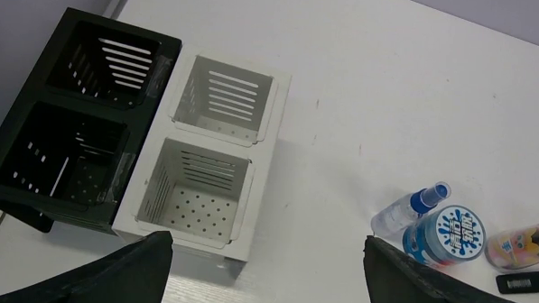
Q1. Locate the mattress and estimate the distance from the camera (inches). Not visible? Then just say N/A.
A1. N/A

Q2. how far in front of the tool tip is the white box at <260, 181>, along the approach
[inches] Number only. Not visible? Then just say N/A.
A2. 4.8

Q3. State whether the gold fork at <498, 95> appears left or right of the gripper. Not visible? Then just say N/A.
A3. N/A

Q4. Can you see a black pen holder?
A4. yes

